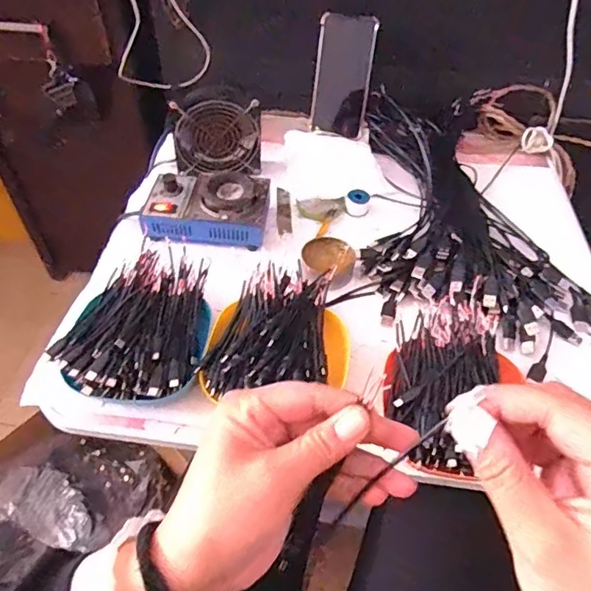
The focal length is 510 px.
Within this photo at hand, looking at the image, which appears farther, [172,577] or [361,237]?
[361,237]

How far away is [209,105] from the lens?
26.08 inches

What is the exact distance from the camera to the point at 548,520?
0.675ft

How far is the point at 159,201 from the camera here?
63.1 cm

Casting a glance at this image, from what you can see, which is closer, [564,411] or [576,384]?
[564,411]

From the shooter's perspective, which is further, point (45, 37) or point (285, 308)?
point (45, 37)

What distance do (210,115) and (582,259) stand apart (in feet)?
1.670

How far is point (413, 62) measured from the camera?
76.4cm

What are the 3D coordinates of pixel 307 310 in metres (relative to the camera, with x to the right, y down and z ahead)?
(0.012, 0.015, 0.523)

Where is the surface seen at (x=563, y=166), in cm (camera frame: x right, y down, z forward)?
(40.3, -19.4, 78.0)

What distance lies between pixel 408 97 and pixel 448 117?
0.069 meters

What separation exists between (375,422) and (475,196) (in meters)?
0.501

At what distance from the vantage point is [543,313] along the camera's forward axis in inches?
22.20

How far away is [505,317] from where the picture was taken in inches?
21.79

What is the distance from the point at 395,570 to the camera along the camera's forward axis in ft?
1.511

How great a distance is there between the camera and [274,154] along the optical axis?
2.445 feet

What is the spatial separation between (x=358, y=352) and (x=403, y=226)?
210mm

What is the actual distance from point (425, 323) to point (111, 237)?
403 millimetres

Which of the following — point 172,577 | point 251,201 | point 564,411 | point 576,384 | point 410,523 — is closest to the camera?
point 564,411

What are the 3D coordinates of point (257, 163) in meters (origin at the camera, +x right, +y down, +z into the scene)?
(-0.054, -0.188, 0.730)

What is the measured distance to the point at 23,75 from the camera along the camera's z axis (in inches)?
36.71

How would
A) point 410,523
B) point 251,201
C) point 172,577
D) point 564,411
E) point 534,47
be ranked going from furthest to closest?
point 534,47 → point 251,201 → point 410,523 → point 172,577 → point 564,411

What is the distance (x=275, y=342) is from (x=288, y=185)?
0.995ft
